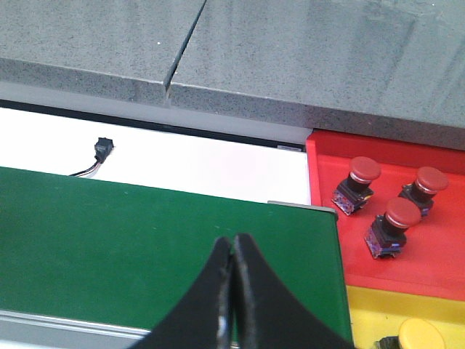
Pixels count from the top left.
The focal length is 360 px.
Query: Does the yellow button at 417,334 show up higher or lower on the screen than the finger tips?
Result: Lower
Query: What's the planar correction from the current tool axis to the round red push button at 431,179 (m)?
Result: right: 0.237, down: 0.096
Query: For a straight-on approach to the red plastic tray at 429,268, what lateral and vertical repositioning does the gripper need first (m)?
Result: right: 0.232, down: 0.195
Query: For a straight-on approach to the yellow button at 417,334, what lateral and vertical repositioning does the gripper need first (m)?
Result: right: 0.150, down: 0.163
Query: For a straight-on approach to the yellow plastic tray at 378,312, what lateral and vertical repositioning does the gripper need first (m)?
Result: right: 0.154, down: 0.211
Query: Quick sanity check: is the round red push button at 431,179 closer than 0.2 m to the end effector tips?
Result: No
